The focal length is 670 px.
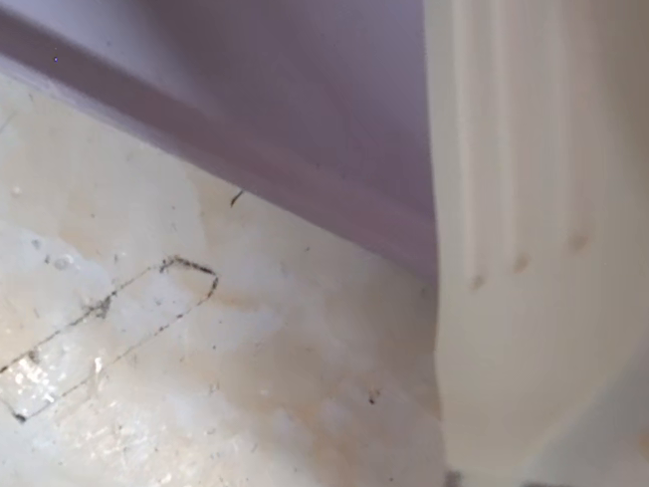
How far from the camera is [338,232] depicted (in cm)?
13.8

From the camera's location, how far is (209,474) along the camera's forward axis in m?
0.150

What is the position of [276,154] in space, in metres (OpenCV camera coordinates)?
(-0.011, -0.016, 0.137)

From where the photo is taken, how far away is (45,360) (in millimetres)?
141

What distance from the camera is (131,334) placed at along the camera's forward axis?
0.143m

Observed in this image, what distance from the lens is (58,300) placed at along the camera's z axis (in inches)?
5.49

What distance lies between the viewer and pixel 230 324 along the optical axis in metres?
0.145

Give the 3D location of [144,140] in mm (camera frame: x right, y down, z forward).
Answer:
(-34, -17, 126)

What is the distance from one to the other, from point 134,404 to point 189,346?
18 millimetres

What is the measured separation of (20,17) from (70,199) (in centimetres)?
3.3

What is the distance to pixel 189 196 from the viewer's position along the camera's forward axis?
0.459 feet

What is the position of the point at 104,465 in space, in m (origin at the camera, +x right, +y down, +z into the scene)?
(-0.052, 0.049, 0.146)

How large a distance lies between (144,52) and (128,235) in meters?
0.034

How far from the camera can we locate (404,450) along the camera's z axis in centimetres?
15.5

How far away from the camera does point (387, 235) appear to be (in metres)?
0.140
